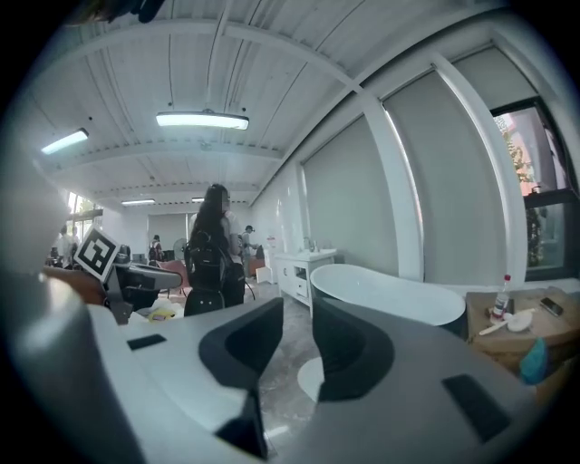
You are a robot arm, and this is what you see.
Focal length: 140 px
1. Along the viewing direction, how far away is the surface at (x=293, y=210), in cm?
About 278.6 cm.
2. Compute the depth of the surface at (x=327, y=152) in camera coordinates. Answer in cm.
Maybe 203.8 cm.
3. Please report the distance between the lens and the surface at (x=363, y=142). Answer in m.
About 1.462 m from the camera.
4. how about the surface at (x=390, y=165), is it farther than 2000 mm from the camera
no
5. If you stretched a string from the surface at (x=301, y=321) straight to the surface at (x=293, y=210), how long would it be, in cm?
That's roughly 199.8 cm.
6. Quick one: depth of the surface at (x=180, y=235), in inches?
Approximately 161.3 in.
